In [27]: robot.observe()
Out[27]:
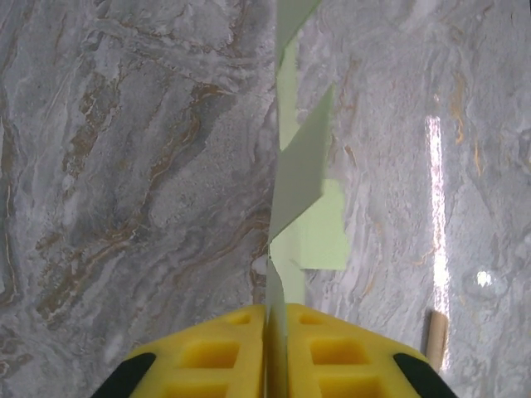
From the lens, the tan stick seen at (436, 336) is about 32.1 centimeters away.
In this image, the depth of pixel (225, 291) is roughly 34.1 centimeters.
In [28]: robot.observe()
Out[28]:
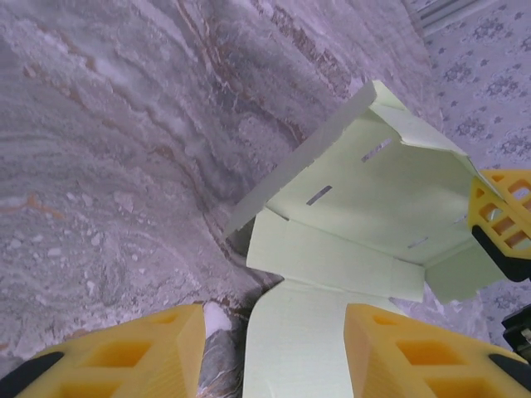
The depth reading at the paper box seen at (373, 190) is 20.8 centimeters.
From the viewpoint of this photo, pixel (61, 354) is 6.3 centimeters away.
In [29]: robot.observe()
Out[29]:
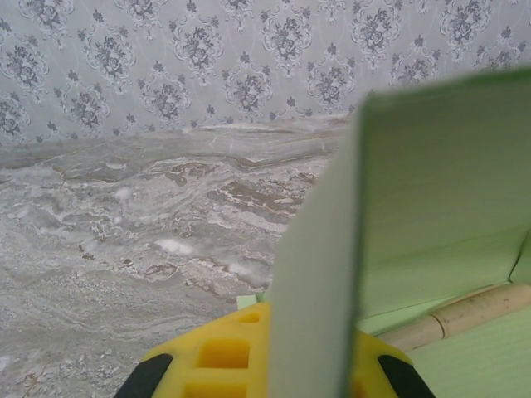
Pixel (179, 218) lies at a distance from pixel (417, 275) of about 18.9 centimeters.
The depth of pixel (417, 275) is 15.3 centimeters.
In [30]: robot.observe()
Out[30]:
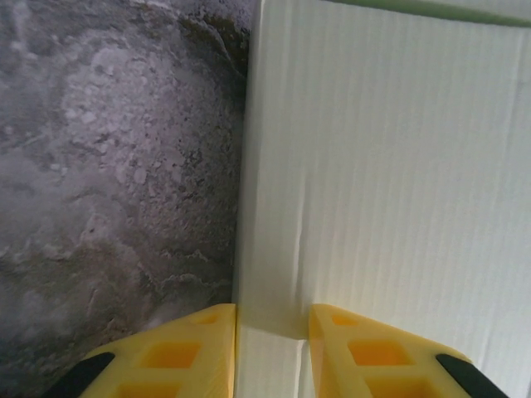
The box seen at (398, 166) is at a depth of 9.0 centimeters.
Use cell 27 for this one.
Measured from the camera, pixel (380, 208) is 33.8 centimeters away.
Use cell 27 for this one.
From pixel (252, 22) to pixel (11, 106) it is 29.6 centimeters.
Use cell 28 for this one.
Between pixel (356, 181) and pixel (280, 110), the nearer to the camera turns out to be pixel (356, 181).
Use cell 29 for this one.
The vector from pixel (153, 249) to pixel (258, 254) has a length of 7.9 centimeters.
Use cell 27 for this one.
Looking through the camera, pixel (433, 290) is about 32.8 centimeters away.
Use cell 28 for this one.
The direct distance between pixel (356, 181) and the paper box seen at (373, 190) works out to 1.9 centimeters.
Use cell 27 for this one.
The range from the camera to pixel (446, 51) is 34.9 centimeters.
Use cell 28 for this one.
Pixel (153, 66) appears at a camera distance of 17.1 centimeters.
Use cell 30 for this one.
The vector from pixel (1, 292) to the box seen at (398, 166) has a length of 9.5 centimeters.
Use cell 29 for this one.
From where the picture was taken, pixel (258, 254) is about 22.7 centimeters away.
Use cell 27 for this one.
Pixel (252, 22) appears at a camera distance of 36.5 centimeters.
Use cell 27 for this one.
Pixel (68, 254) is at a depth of 35.4 centimeters.
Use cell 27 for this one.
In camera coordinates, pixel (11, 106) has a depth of 37.4 centimeters.
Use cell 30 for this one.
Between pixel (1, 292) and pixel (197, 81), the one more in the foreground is pixel (1, 292).
